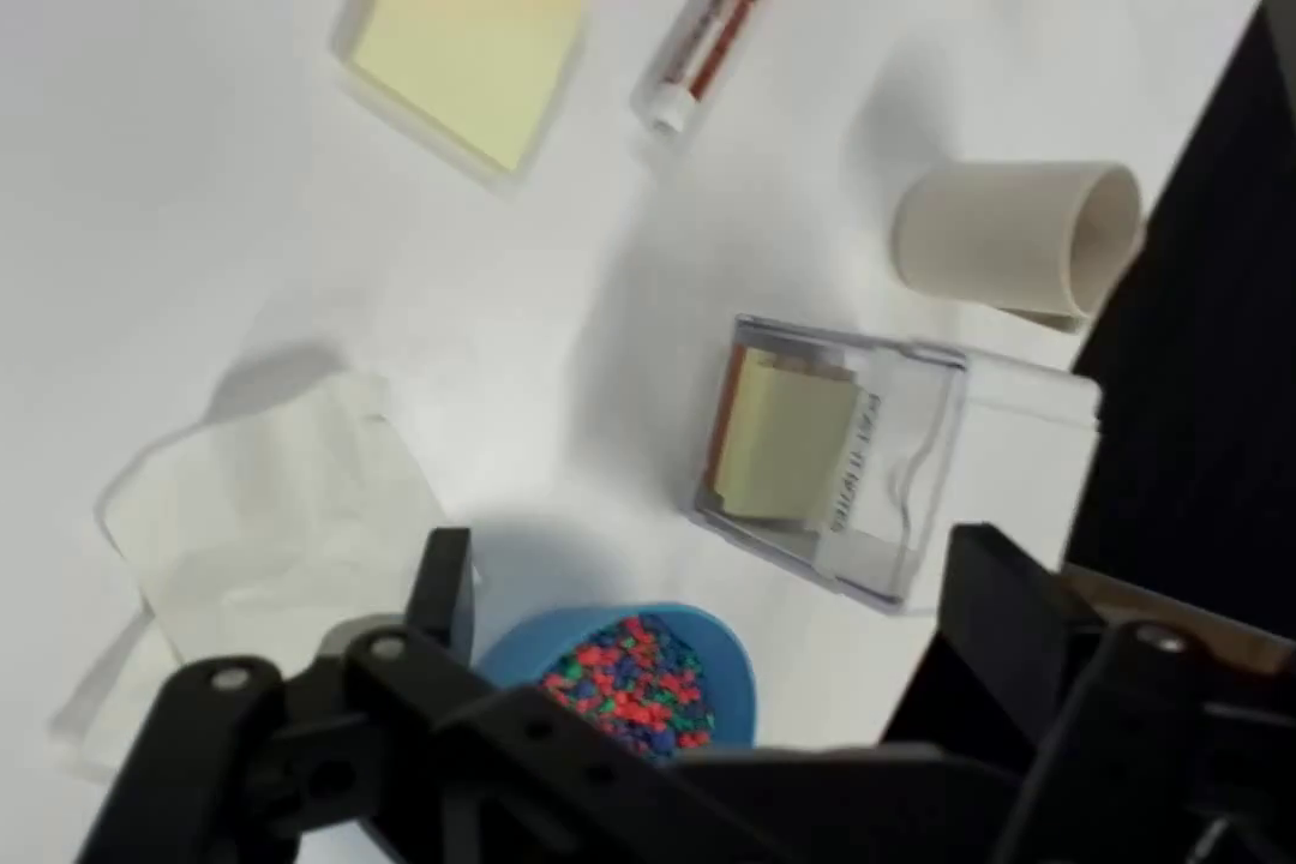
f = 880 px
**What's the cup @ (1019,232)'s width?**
79 millimetres

